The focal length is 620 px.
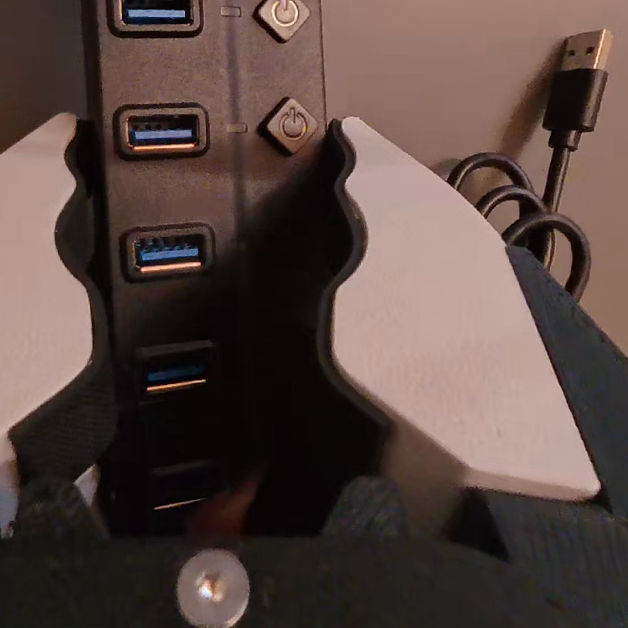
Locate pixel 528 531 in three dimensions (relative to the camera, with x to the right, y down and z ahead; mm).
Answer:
(19, 18, 69)

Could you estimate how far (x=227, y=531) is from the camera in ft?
0.403

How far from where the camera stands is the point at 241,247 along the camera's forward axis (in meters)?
0.117

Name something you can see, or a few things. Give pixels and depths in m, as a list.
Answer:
- black USB hub [204,62]: 0.106 m

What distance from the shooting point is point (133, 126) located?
0.336ft

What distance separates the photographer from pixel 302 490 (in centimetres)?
12.5

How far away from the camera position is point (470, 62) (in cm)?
18.4

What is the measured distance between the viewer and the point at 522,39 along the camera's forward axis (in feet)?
0.610

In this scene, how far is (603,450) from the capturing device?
7.6 centimetres

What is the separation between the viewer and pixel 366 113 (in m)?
0.182
